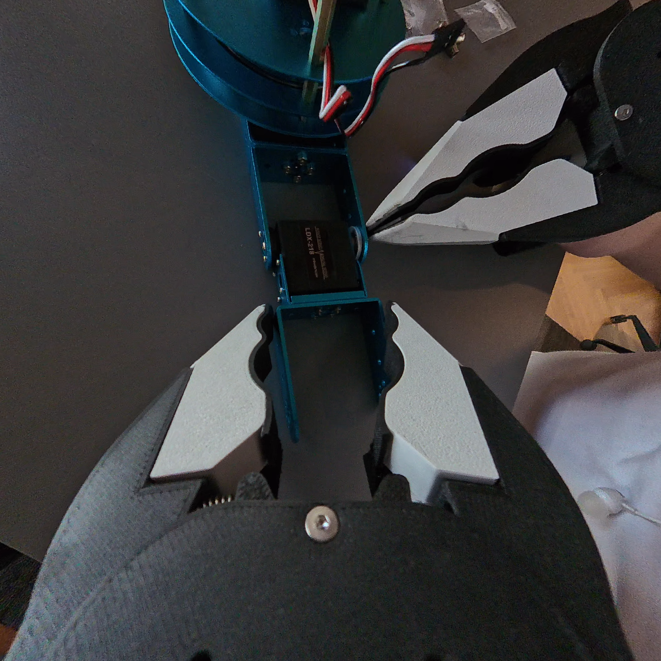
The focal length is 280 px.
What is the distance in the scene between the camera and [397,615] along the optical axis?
0.132 ft

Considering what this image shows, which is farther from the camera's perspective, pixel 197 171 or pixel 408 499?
pixel 197 171

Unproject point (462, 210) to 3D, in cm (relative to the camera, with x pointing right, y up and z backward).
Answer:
(6.5, 5.9, -13.6)

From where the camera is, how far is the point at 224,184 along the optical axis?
0.163 m

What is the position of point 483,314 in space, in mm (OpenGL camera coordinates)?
(109, 11, -198)

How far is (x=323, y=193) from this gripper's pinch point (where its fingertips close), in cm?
8.0

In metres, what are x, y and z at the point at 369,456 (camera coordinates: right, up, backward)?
(0.021, -0.070, -0.154)

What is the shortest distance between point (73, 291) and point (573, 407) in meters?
0.302

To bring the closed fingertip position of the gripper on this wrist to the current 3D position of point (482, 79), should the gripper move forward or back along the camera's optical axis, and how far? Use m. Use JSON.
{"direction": "forward", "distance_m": 0.099}

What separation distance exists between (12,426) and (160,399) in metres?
0.092

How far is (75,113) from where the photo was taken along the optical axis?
14.7 centimetres

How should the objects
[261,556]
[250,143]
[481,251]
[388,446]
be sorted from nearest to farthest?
1. [261,556]
2. [388,446]
3. [250,143]
4. [481,251]

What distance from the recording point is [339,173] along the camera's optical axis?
0.173m

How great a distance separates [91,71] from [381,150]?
17.7 centimetres

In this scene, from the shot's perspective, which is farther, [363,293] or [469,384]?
[363,293]

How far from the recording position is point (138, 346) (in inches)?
5.28

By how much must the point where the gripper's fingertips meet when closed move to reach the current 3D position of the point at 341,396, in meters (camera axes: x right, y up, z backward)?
(0.007, -0.051, -0.004)

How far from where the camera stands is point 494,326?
0.198 metres

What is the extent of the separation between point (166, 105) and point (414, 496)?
9.02 inches

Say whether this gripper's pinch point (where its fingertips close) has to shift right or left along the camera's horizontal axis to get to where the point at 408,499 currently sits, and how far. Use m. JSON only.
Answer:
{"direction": "right", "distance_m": 0.017}

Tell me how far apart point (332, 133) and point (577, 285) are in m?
2.325

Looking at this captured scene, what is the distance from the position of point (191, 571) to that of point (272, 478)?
0.326 ft

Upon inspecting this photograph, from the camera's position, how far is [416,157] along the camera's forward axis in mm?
211

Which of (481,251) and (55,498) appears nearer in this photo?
(55,498)

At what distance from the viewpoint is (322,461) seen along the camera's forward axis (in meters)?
0.147

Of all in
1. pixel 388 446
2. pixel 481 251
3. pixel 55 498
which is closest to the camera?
pixel 388 446

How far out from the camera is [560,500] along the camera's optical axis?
0.057m
